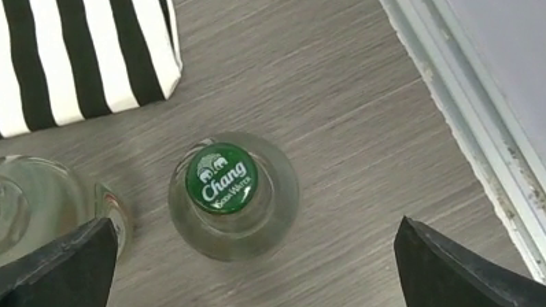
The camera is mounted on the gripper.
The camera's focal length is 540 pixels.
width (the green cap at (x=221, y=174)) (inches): 1.0
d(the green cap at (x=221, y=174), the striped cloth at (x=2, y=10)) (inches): 10.9
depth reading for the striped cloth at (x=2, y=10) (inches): 15.0
